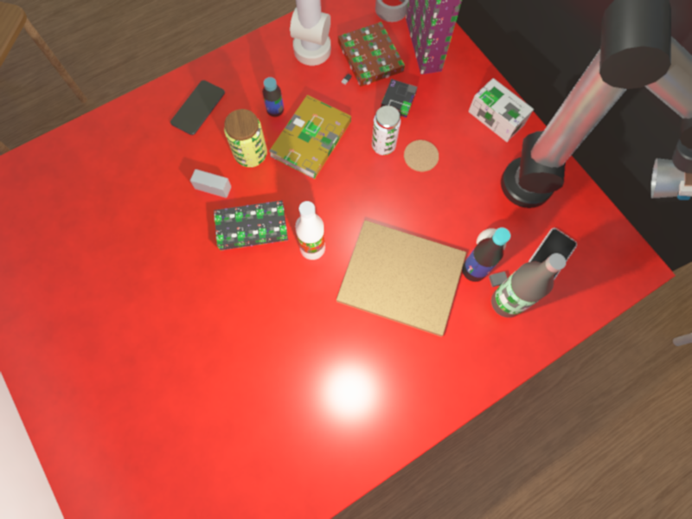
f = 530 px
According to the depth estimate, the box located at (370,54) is 1.43 m from the camera.
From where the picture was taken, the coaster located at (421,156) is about 1.36 m away.
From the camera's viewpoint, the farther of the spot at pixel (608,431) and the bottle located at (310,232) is the spot at pixel (608,431).
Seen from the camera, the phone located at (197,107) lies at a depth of 1.39 m.
